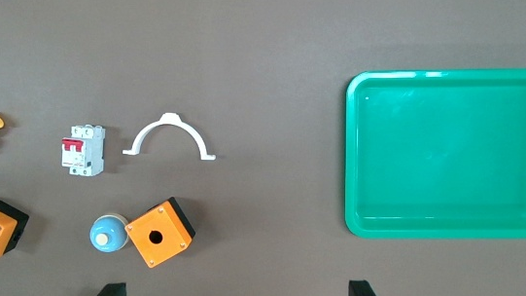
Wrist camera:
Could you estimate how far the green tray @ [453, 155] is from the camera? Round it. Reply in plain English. Seen from the camera, the green tray @ [453, 155] lies at a depth of 61 cm.
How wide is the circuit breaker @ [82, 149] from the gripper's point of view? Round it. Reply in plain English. Measured across, the circuit breaker @ [82, 149] comes to 6 cm.
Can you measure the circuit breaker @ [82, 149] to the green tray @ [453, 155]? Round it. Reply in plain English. Taking depth into account, the circuit breaker @ [82, 149] and the green tray @ [453, 155] are 58 cm apart.
